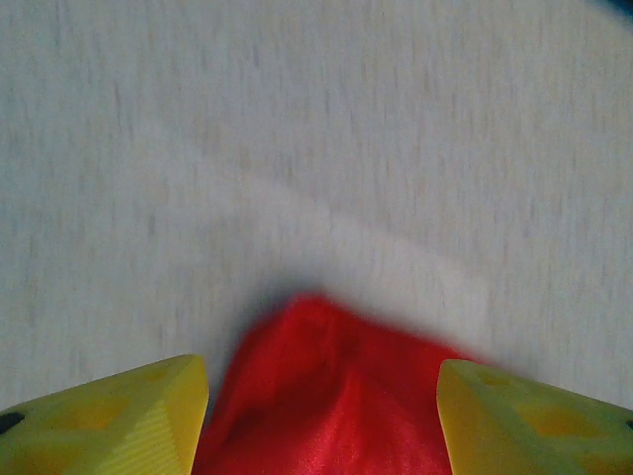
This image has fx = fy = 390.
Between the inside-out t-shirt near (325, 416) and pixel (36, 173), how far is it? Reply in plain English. About 191 millimeters, straight-line.
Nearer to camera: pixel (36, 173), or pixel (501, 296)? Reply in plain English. It looks like pixel (36, 173) is nearer.
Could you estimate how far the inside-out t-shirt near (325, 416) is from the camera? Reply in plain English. It's about 210 millimeters away.
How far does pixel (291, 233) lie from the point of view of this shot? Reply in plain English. Close to 210 millimeters.
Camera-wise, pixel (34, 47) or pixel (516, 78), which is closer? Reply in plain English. Pixel (34, 47) is closest.
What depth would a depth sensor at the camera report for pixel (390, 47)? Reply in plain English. It's roughly 221 millimeters from the lens.
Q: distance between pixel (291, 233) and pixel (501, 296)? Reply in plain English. About 139 millimeters.
